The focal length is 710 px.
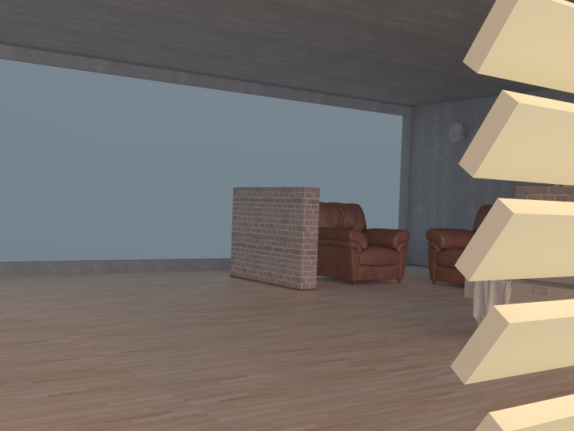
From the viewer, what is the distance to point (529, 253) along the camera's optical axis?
45 cm

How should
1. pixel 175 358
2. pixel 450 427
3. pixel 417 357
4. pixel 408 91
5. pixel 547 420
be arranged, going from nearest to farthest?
pixel 547 420, pixel 450 427, pixel 175 358, pixel 417 357, pixel 408 91

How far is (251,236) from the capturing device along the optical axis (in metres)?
7.95

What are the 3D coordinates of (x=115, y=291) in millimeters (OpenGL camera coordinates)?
(-1604, -713, -6594)

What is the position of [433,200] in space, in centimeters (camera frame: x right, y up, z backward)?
(221, 23, -1062)

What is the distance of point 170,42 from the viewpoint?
23.6 ft

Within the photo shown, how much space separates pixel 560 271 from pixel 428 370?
11.3 ft

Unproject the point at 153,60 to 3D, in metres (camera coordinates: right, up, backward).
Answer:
(-1.54, 1.78, -8.15)

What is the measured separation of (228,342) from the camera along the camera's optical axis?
173 inches

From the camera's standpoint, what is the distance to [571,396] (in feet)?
1.54

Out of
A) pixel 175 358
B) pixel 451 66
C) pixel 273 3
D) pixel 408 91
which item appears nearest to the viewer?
pixel 175 358

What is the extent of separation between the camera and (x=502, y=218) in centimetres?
42

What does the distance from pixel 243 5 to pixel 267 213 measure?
101 inches

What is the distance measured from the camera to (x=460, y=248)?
314 inches

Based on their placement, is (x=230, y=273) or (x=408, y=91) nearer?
(x=230, y=273)

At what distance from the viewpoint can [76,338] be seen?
170 inches

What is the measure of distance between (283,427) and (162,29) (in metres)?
4.83

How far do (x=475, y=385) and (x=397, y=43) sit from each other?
13.7ft

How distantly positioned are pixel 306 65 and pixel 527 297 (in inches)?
183

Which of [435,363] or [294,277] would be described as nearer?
[435,363]

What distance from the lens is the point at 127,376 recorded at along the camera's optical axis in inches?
136

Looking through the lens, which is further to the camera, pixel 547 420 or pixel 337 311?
pixel 337 311

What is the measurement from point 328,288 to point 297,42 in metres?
2.54
